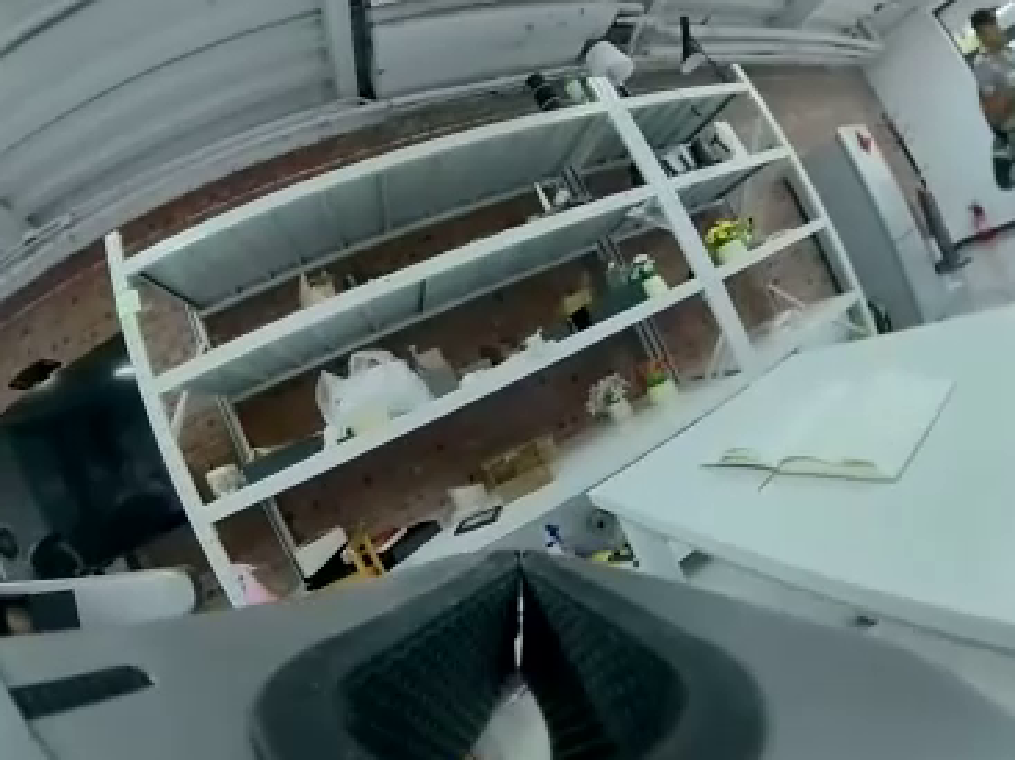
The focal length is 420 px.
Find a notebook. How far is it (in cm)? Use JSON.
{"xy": [861, 429], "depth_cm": 41.3}
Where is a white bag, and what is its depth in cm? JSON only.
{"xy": [383, 385], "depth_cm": 125.2}
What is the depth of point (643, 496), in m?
0.578
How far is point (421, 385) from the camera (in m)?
1.371
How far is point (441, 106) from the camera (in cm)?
214.8
